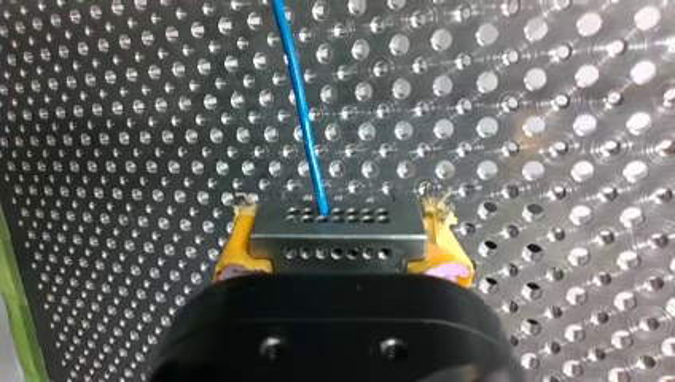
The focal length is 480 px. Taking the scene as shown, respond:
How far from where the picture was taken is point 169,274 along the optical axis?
35.3 cm

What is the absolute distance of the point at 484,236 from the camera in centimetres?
23.8

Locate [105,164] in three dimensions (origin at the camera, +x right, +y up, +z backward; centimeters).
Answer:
(-16.5, 2.3, -34.4)

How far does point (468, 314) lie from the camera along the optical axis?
81mm

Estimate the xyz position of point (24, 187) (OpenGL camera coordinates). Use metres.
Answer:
(-0.258, 0.008, -0.398)

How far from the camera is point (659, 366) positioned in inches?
8.70

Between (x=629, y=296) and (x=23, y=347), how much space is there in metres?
0.537

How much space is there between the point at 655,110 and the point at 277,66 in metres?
0.177

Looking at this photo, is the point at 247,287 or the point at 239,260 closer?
the point at 247,287

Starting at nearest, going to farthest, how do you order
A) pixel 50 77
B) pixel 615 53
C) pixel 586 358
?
1. pixel 615 53
2. pixel 586 358
3. pixel 50 77

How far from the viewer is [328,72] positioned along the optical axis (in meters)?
0.247

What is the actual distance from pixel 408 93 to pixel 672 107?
10.8cm

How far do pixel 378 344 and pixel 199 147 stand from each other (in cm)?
25.1

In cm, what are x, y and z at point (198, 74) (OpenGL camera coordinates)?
(-8.1, 7.3, -28.3)

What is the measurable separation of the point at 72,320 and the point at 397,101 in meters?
0.372

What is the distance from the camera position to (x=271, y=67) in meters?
0.261

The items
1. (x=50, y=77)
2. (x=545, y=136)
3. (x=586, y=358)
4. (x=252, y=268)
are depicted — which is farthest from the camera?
(x=50, y=77)

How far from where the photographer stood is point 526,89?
209 millimetres

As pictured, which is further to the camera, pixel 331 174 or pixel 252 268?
pixel 331 174

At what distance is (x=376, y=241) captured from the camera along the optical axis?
0.115 m

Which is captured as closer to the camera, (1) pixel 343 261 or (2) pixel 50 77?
(1) pixel 343 261

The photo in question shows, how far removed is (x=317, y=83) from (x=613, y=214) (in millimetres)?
153

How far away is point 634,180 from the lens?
0.662 feet
